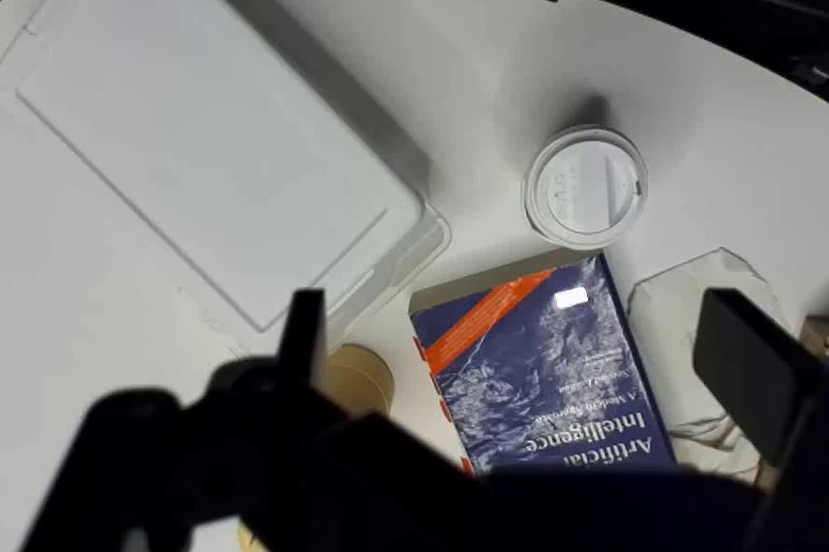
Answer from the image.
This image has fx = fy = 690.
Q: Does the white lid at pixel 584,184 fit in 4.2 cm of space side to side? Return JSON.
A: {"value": false}
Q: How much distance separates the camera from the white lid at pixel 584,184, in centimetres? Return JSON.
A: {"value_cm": 51.3}
